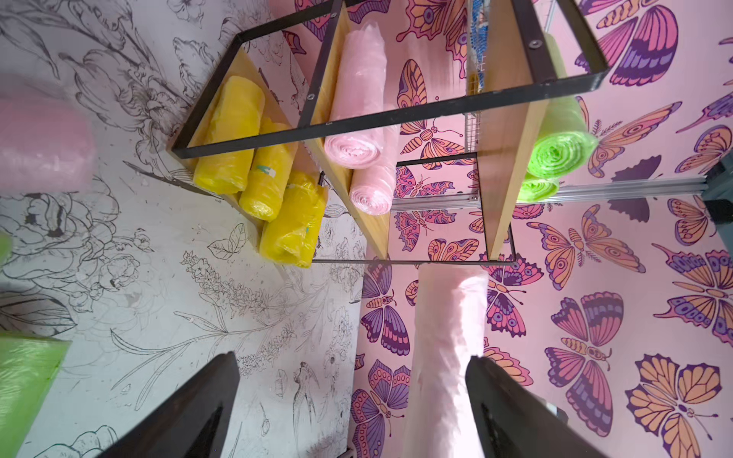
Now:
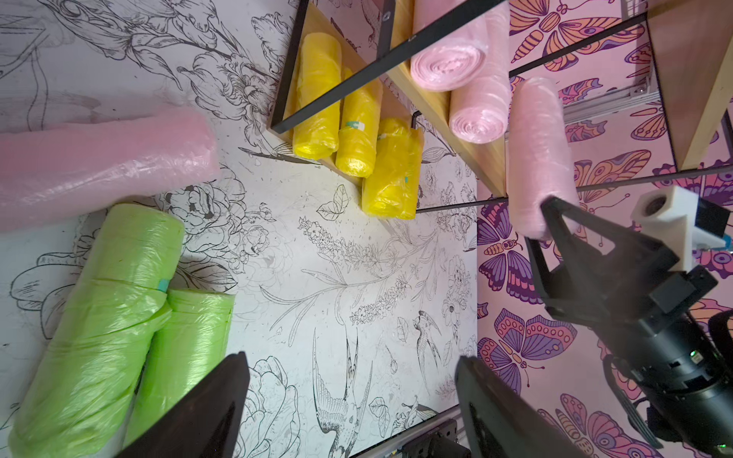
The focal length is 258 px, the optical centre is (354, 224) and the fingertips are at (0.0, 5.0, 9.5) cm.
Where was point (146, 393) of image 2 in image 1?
out of view
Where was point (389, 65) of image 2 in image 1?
[307, 136]
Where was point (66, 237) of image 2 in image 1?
out of view
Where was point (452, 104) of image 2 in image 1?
[353, 179]
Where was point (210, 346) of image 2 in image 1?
[9, 416]
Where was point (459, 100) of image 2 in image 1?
[359, 178]
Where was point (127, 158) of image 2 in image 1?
out of view
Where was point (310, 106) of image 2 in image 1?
[224, 144]
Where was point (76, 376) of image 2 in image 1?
out of view
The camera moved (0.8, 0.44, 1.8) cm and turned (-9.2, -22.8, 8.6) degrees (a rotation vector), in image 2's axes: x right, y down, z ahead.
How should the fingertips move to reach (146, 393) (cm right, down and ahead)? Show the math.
Match in image 1: out of view, so can't triangulate
Depth ≈ 18.4 cm
Right of the camera ≈ -14.9 cm
Down from the camera ≈ 11.4 cm
From the fingertips = (right, down, depth) − fingertips = (-14.9, 11.4, 18.4) − (0.0, 5.0, 9.5) = (-14.9, 6.4, 8.9) cm
Would the fingertips close on that exact spot? no
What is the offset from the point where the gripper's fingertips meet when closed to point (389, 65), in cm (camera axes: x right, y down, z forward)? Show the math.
Match in image 1: (307, 136)
Lens distortion: small, but non-square pixels can throw off triangulation
Depth ≈ 18.9 cm
Right of the camera ≈ 2.6 cm
Down from the camera ≈ -11.0 cm
From the fingertips = (right, down, depth) − fingertips = (2.6, -11.0, 18.9) − (0.0, 5.0, 9.5) = (2.6, -16.0, 9.4) cm
Would the fingertips close on that exact spot? no
